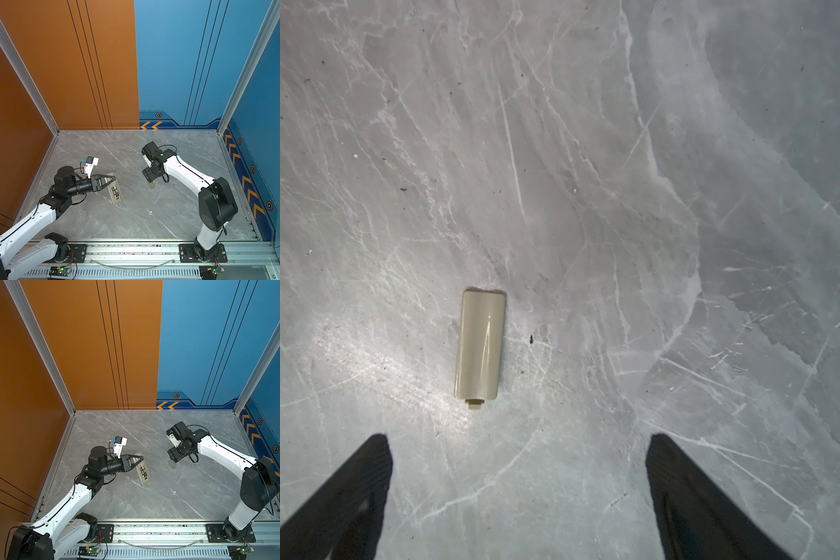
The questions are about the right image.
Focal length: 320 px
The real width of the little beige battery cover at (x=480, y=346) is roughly 24 mm.
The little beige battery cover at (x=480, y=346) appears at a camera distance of 175 mm.
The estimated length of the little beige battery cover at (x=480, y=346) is 61 mm.
